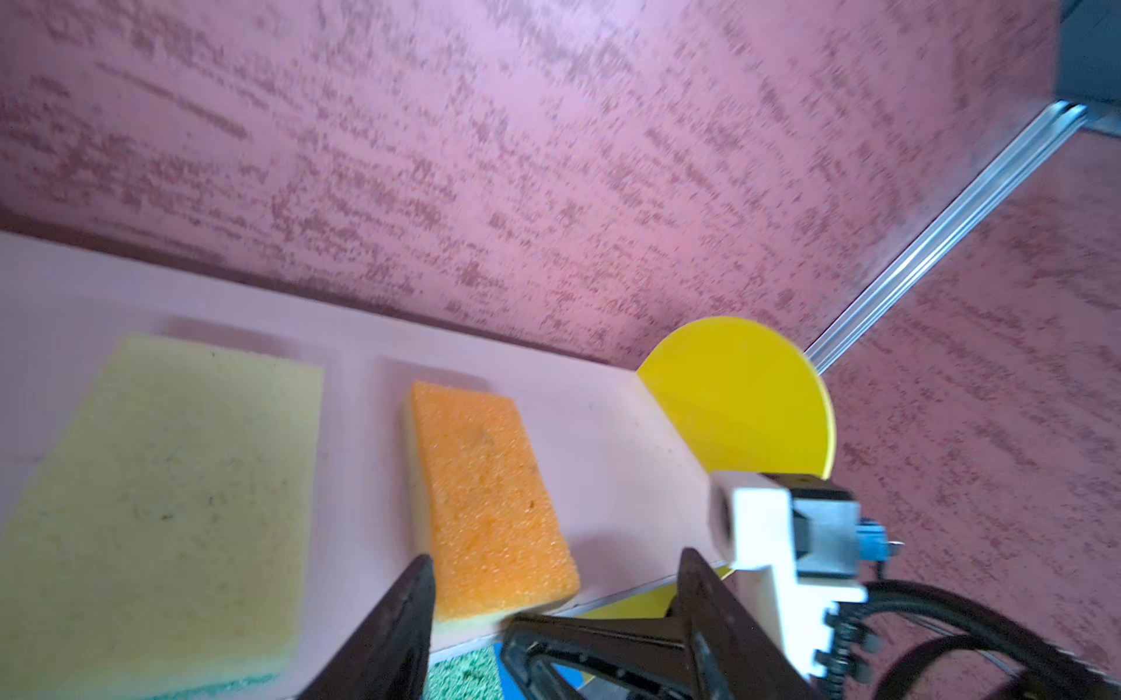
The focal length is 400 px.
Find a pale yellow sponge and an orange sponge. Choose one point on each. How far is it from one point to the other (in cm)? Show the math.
Pale yellow sponge: at (153, 541), depth ~ 11.3 cm
Orange sponge: at (484, 516), depth ~ 18.3 cm
Gap across the image ~ 8.6 cm
Depth gap = 18.3 - 11.3 = 7.0 cm
Straight-line distance = sqrt(gap across the image**2 + depth gap**2) = sqrt(8.6**2 + 7.0**2) = 11.1 cm
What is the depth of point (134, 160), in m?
0.230
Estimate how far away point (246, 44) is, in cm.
21.6
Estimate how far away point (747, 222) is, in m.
0.435
